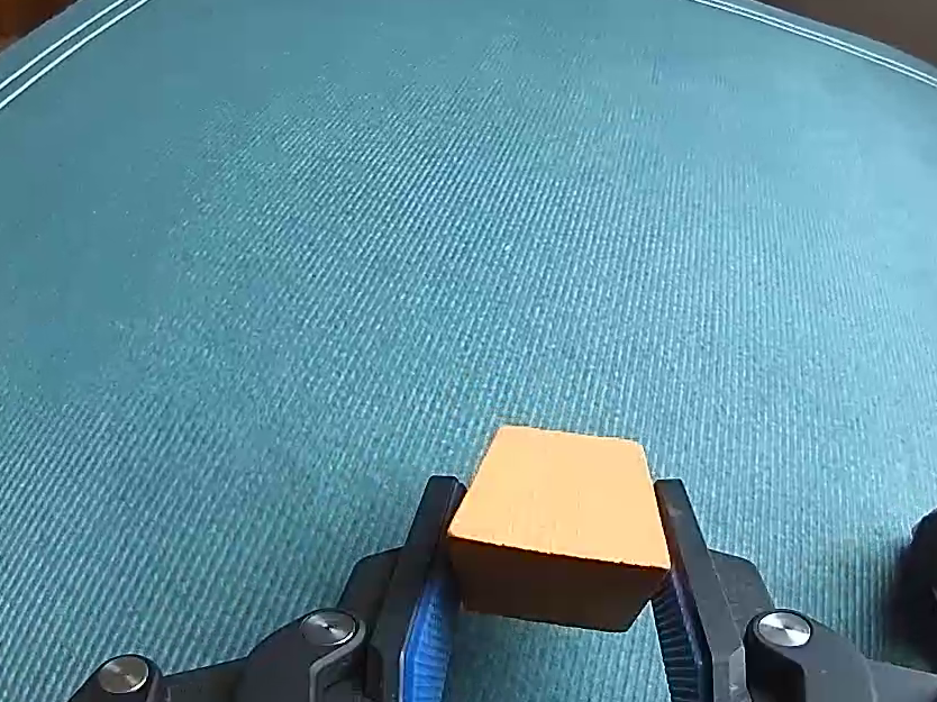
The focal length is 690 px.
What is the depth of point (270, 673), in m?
0.066
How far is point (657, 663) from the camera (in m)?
0.129
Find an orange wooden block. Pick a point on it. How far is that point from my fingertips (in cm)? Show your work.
Where the fingertips would meet: at (548, 495), depth: about 13.1 cm
Orange wooden block: at (558, 526), depth: about 9.4 cm
Ahead = object depth - fingertip depth = 9.4 - 13.1 = -3.7 cm
Right of the fingertips: about 0.1 cm
Down from the fingertips: about -0.5 cm
Total distance = sqrt(ahead^2 + right^2 + down^2) = sqrt((-3.7)^2 + 0.1^2 + (-0.5)^2) = 3.7 cm
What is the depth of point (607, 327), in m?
0.194
